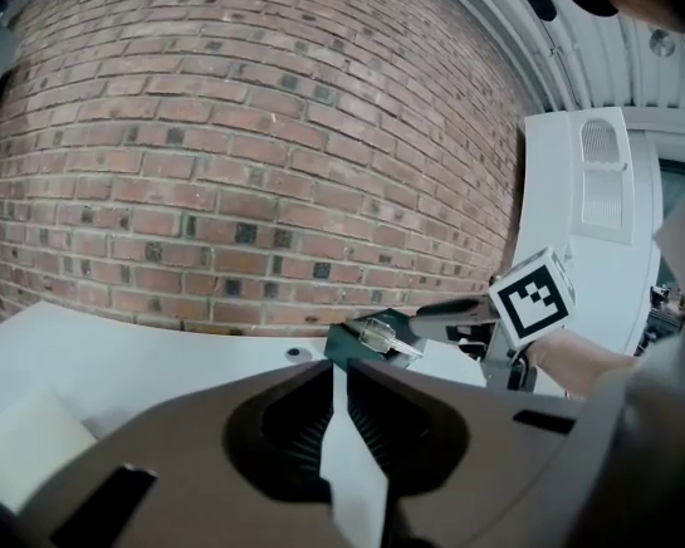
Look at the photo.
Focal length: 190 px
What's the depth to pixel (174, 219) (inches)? 11.6 inches
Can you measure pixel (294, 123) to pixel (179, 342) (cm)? 51.9 centimetres
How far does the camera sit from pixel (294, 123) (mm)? 335 millimetres
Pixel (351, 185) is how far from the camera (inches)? 16.7 inches
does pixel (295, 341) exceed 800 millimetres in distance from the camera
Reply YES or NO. NO
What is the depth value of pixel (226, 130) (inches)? 11.3 inches
